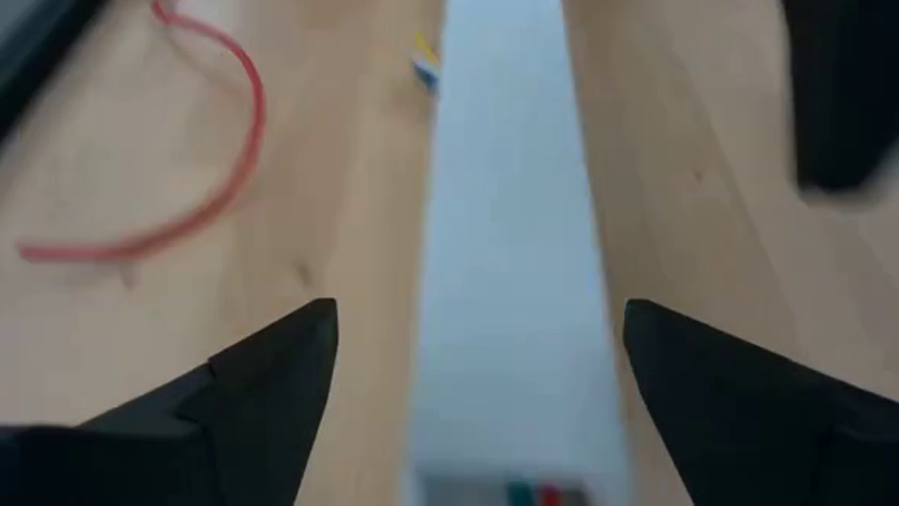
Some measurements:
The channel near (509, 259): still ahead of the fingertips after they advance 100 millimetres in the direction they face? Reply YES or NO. NO
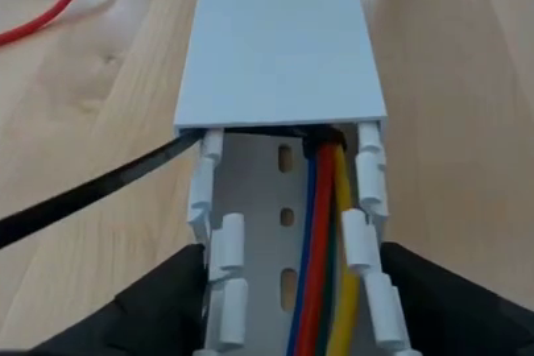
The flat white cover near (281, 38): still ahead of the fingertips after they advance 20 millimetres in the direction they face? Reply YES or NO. YES
